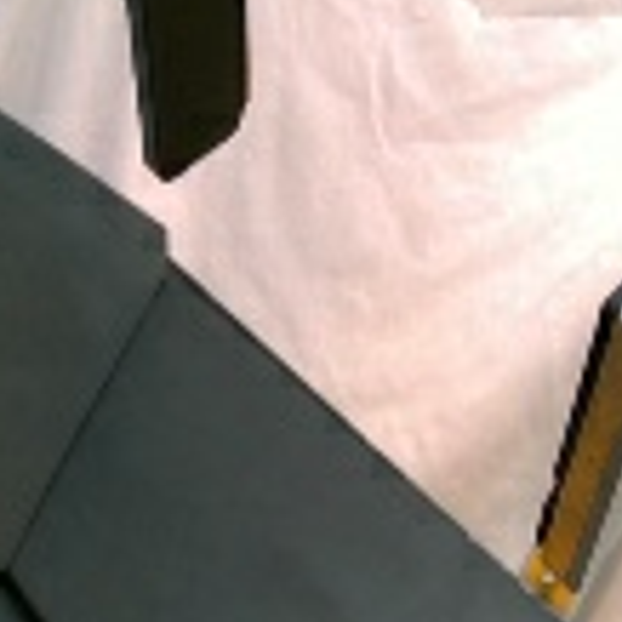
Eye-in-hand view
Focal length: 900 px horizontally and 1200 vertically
The distance from the camera to the surface at column 607, row 145 is 59.9 centimeters.
distance from the surface at column 202, row 293 to the surface at column 482, row 396 is roughly 19.7 centimeters
The distance from the camera to the surface at column 202, row 293 is 62.3 centimeters.
